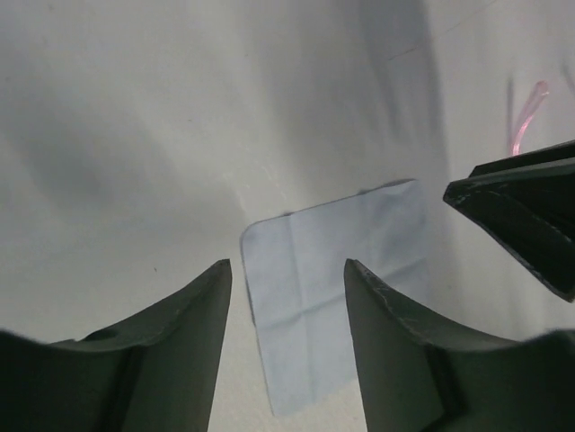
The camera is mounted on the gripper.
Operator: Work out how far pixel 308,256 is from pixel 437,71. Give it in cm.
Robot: 15 cm
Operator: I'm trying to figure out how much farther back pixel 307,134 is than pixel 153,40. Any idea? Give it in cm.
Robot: 4 cm
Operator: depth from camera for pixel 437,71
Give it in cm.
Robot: 23 cm
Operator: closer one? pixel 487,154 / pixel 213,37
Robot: pixel 213,37
